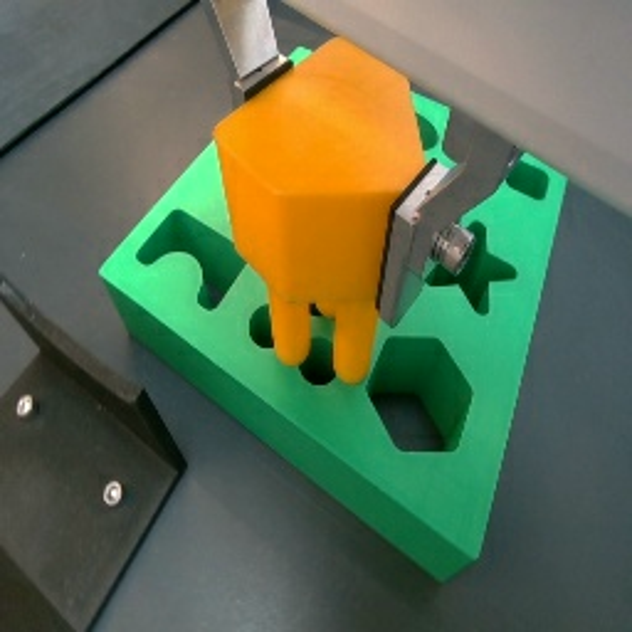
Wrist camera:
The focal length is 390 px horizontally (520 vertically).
The depth of the point at <129, 322> is 24.9 cm.
The depth of the point at <349, 346> is 17.3 cm.
The depth of the point at <522, 137> is 6.6 cm.
The depth of the point at <606, 82> is 5.5 cm.
The depth of the point at <35, 38> is 36.6 cm.
The depth of the point at <58, 544> is 20.1 cm.
The depth of the point at <156, 514> is 21.2 cm.
